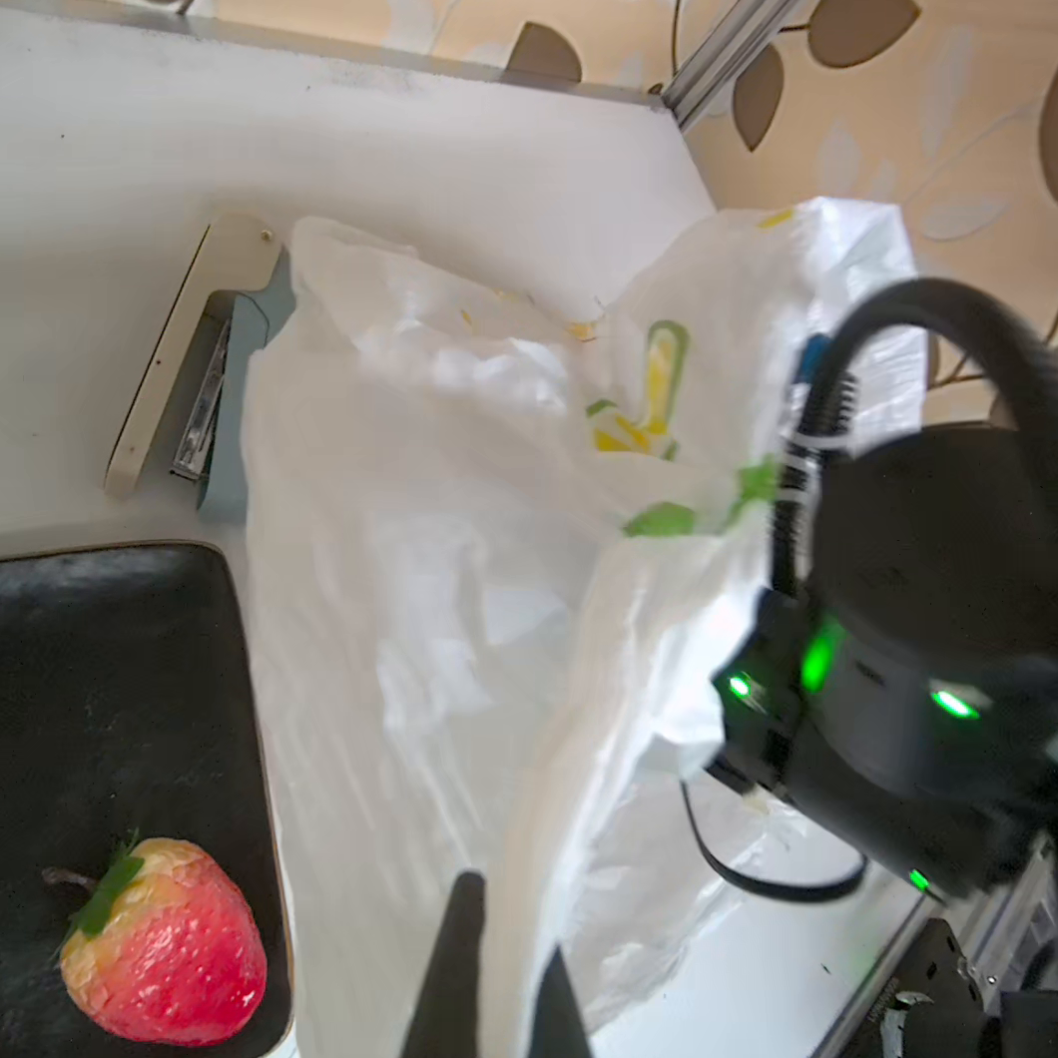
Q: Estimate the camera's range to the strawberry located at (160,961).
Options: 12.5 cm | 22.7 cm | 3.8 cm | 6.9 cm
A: 22.7 cm
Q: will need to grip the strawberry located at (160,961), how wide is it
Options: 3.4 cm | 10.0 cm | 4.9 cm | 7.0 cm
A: 7.0 cm
